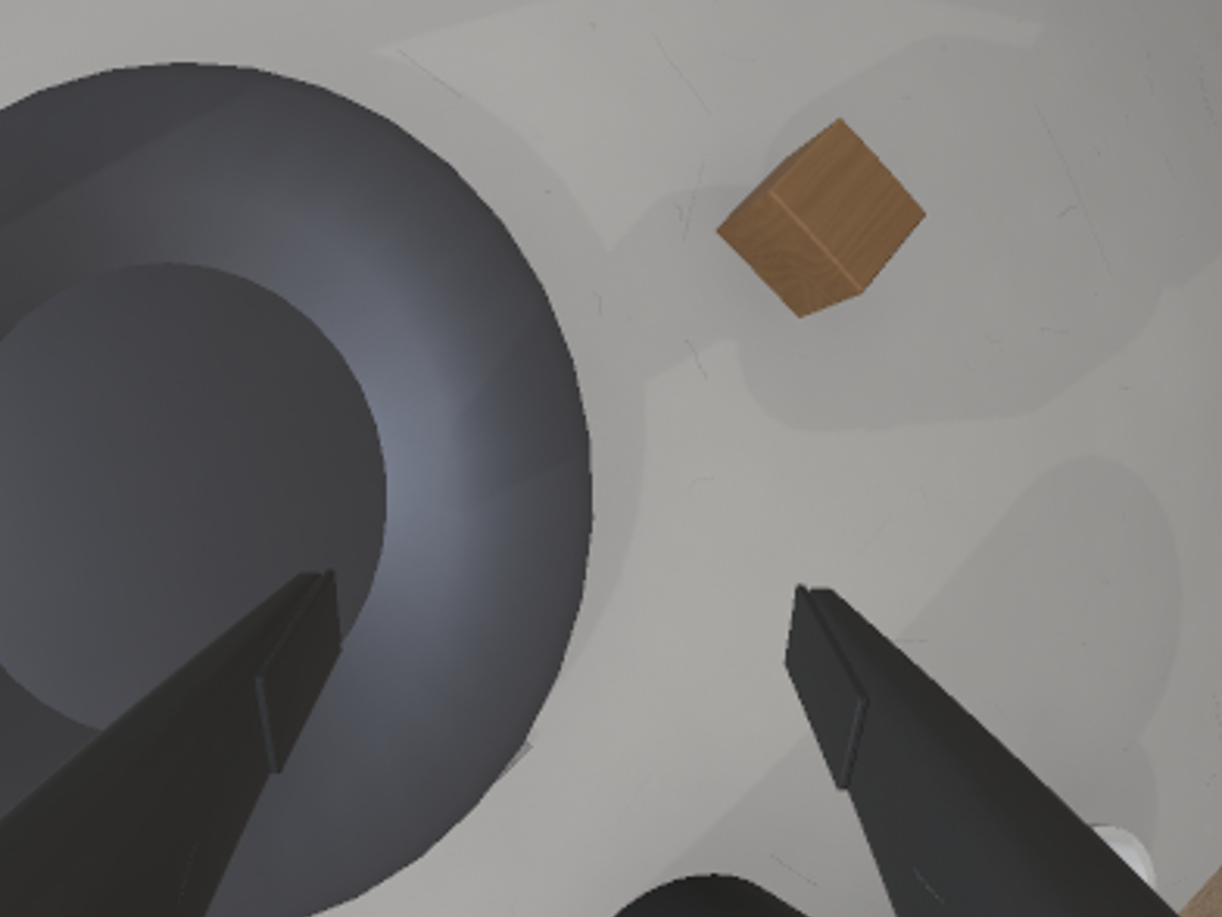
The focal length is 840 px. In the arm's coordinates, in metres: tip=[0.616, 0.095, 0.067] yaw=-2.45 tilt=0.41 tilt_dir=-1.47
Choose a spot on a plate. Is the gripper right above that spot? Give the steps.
Plate: at (173, 453)
Going straight down, the gripper lands at: (523, 595)
Gap right in the image ≈ -0.065 m
Gap up in the image ≈ 0.024 m
Image right, in the arm's axes = (cos(yaw), sin(yaw)) = (cos(-2.45), sin(-2.45)) = (-0.770, -0.638)
Image up, in the arm's axes = (-sin(yaw), cos(yaw)) = (0.638, -0.770)
Move = gap right × image right + gap up × image up = -0.065 × (-0.770, -0.638) + 0.024 × (0.638, -0.770) = (0.065, 0.023) m
New position = tip + move = (0.616, 0.095) + (0.065, 0.023) = (0.681, 0.118) m
Length of the move = √(0.065² + 0.023²) = 0.069 m
Lined up (within 0.02 m)? 0.069 ≥ 0.02, so no
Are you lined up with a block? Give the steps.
Block: at (824, 223)
Going straight down, the gripper lands at: (523, 595)
Gap right in the image ≈ 0.053 m
Gap up in the image ≈ 0.072 m
Image right, in the arm's axes = (cos(yaw), sin(yaw)) = (cos(-2.45), sin(-2.45)) = (-0.770, -0.638)
Image up, in the arm's axes = (-sin(yaw), cos(yaw)) = (0.638, -0.770)
Move = gap right × image right + gap up × image up = 0.053 × (-0.770, -0.638) + 0.072 × (0.638, -0.770) = (0.005, -0.089) m
New position = tip + move = (0.616, 0.095) + (0.005, -0.089) = (0.621, 0.006) m
Length of the move = √(0.005² + (-0.089)²) = 0.089 m
Lined up (within 0.02 m)? 0.089 ≥ 0.02, so no
